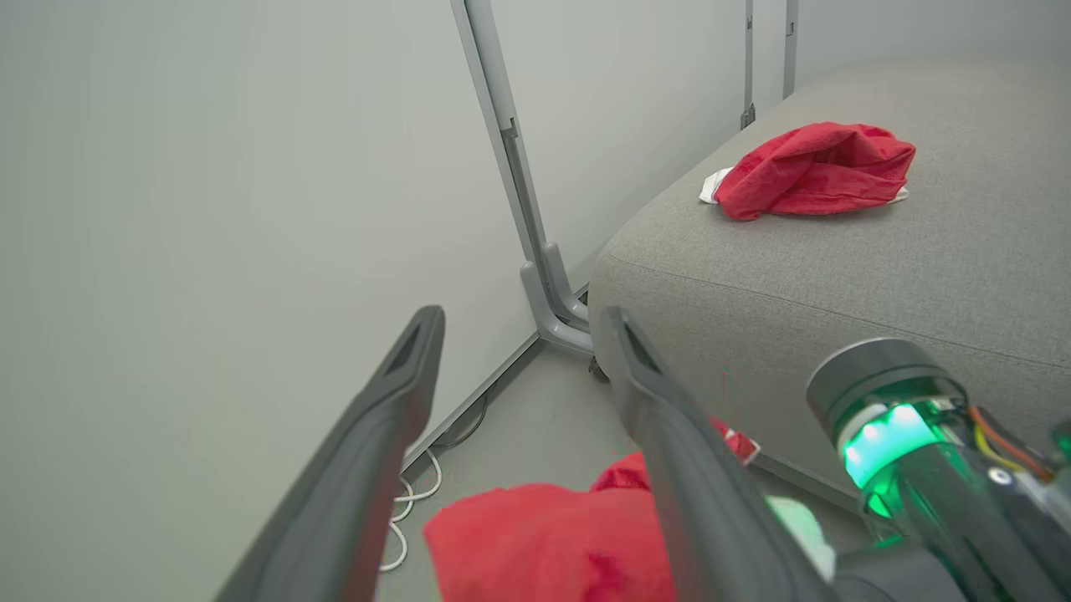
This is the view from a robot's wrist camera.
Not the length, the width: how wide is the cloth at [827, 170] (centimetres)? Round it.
10 centimetres.
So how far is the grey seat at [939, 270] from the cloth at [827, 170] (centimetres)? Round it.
15 centimetres.
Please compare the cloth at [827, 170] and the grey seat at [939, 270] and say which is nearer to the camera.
The grey seat.
